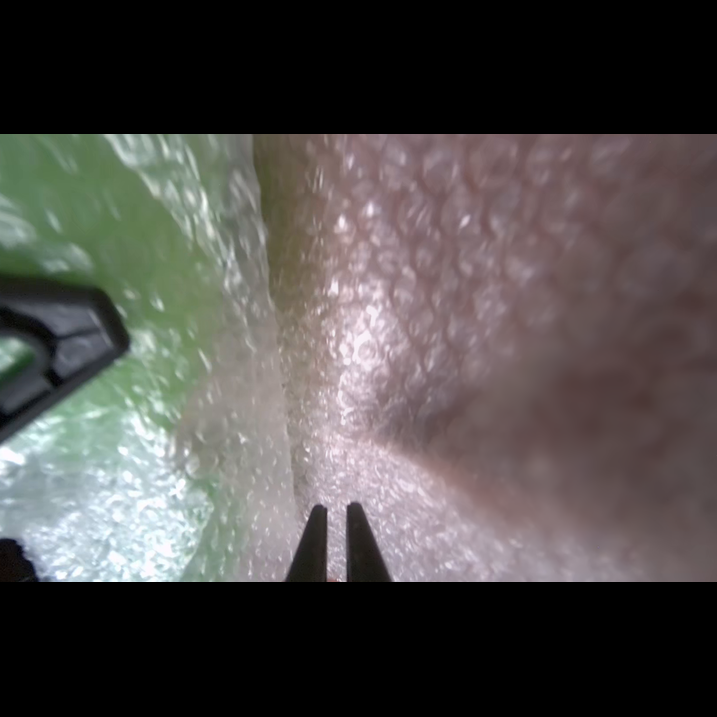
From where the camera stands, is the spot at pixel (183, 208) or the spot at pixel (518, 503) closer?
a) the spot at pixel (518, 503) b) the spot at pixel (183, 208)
b) the spot at pixel (183, 208)
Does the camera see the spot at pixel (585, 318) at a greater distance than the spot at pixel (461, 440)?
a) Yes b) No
b) No
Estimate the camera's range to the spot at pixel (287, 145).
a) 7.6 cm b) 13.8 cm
a) 7.6 cm
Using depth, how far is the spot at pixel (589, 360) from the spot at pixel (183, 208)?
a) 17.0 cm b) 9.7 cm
b) 9.7 cm
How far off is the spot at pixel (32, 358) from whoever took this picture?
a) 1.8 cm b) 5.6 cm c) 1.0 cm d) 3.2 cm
b) 5.6 cm
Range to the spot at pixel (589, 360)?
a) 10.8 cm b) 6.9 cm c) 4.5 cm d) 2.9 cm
b) 6.9 cm
